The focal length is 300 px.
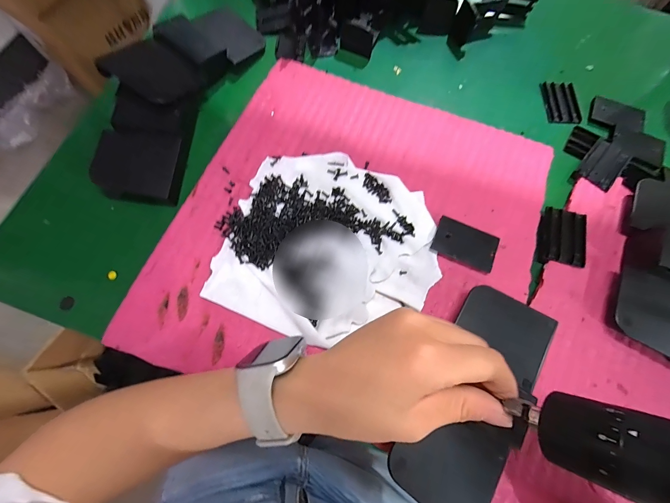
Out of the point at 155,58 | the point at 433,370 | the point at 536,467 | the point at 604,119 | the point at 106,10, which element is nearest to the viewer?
the point at 433,370

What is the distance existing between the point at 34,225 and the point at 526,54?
56.1 centimetres

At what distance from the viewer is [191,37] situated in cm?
29.9

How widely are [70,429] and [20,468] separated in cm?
3.4

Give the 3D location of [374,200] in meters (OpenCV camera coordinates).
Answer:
(0.037, -0.048, 0.288)

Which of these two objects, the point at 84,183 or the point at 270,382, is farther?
the point at 84,183

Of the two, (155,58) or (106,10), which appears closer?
(155,58)

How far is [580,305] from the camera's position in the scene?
26.4 cm

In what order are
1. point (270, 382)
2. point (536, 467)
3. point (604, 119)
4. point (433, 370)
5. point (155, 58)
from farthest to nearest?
1. point (604, 119)
2. point (155, 58)
3. point (536, 467)
4. point (270, 382)
5. point (433, 370)

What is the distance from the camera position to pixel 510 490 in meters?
0.219

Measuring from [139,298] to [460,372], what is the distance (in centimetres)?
25.1

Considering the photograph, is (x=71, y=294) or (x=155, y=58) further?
(x=71, y=294)

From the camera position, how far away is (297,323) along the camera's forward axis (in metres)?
0.248

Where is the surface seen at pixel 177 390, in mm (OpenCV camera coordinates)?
(-112, 99, 216)

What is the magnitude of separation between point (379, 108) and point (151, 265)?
273 mm

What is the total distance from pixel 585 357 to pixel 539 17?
40.6 cm

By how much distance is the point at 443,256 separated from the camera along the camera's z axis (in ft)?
0.904

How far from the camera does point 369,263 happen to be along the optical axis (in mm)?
257

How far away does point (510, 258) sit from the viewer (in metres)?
0.278

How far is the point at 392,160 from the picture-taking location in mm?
306

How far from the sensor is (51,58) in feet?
4.180

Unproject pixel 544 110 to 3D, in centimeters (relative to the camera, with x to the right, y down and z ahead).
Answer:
(23.5, -15.8, 34.1)

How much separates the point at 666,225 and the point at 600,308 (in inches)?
3.69
